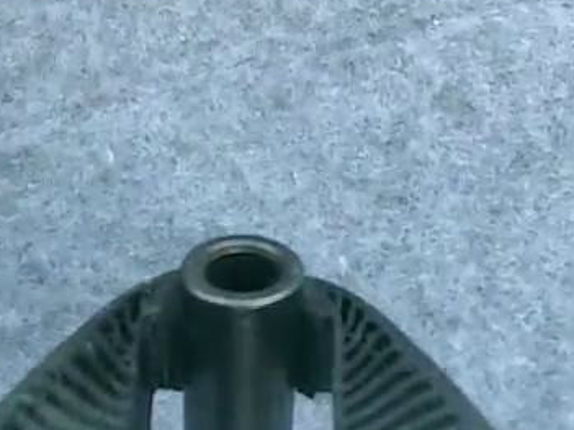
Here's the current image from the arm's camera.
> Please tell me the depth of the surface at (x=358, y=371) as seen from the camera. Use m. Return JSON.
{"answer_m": 0.105}
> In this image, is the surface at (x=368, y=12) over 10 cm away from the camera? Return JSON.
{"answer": true}
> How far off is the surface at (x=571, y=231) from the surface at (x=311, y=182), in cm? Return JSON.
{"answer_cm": 6.3}
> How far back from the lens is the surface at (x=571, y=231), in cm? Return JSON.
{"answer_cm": 17.1}
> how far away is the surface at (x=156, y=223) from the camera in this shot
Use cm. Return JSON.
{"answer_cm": 18.3}
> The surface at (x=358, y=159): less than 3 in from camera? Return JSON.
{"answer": false}
